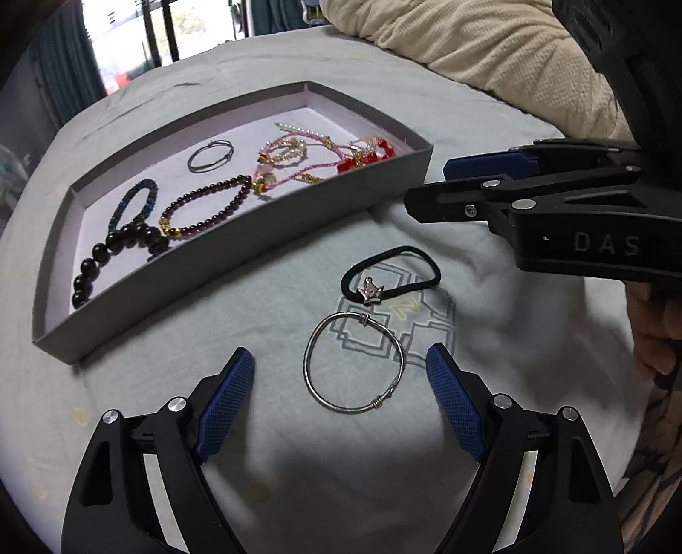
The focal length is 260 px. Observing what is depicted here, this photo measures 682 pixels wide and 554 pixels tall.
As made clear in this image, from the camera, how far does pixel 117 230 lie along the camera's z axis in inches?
5.48

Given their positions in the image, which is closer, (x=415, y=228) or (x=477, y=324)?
(x=477, y=324)

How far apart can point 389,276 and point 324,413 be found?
78 mm

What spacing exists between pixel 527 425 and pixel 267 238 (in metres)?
0.141

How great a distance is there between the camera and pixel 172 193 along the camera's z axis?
0.173m

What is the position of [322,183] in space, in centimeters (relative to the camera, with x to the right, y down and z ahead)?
(-0.9, -5.0, 12.7)

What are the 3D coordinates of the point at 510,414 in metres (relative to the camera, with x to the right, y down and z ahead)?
(0.053, 0.042, 0.062)

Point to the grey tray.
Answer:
(256, 239)

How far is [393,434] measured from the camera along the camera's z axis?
0.317 ft

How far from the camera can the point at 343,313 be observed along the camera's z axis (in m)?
0.126

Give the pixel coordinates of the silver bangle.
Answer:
[354, 362]

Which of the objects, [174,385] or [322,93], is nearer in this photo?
[174,385]

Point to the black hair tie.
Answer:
(390,273)

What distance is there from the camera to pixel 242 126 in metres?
0.229

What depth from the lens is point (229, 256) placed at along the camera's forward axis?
0.416 feet

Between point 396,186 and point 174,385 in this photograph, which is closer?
point 174,385

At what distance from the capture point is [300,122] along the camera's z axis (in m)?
0.232

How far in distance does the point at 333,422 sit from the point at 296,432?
16mm

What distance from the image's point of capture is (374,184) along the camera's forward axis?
5.98 inches

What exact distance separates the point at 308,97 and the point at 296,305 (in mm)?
253
